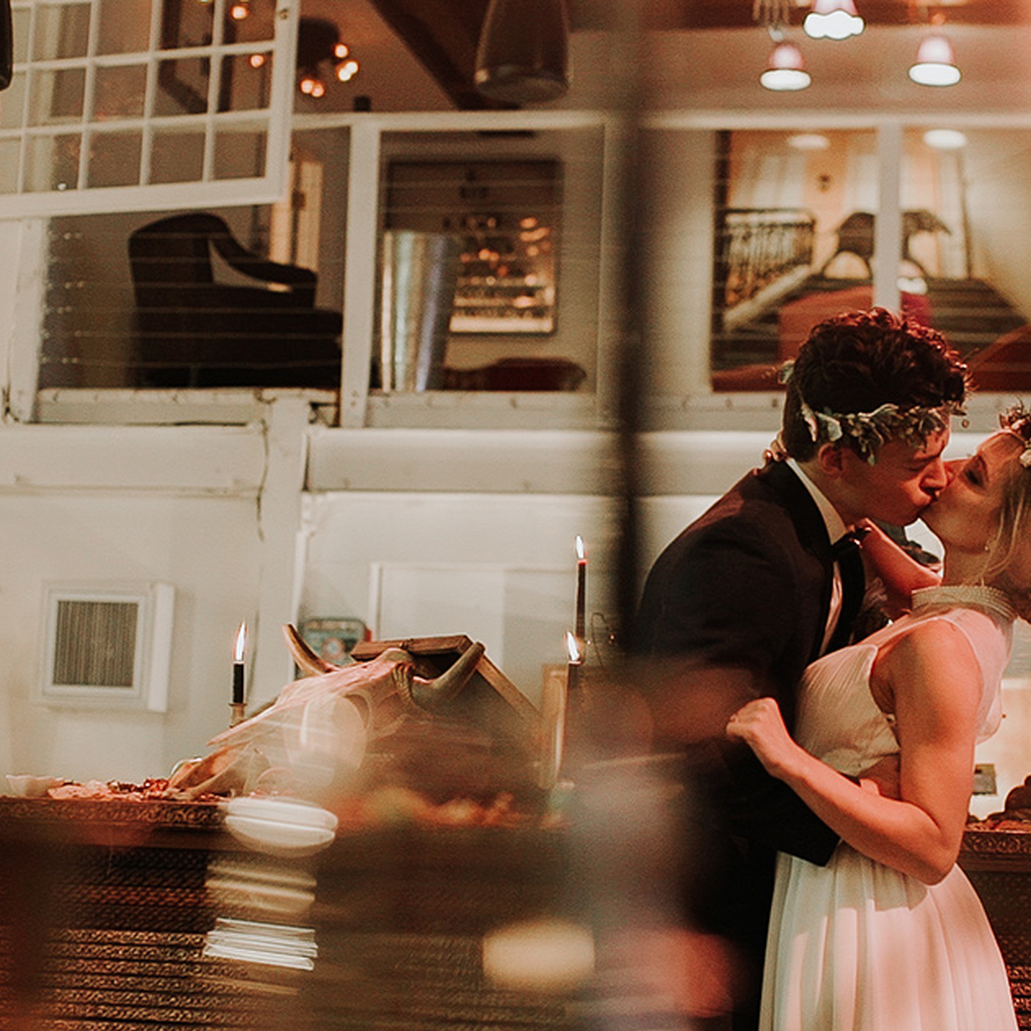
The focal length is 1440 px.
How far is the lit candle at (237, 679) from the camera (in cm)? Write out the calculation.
Opposite edges: (239, 625), (238, 723)
True size ≈ 18.1 cm
Size in the image = sqrt((239 - 238)^2 + (723 - 625)^2) = 98 px
Depth = focal length * true size / size in the image = 1440 * 18.1 / 98 = 266.0 cm
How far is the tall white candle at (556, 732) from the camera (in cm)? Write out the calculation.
Opposite edges: (555, 662), (551, 787)
True size ≈ 14.1 cm
Size in the image = sqrt((555 - 551)^2 + (787 - 662)^2) = 125 px
Depth = focal length * true size / size in the image = 1440 * 14.1 / 125 = 162.4 cm
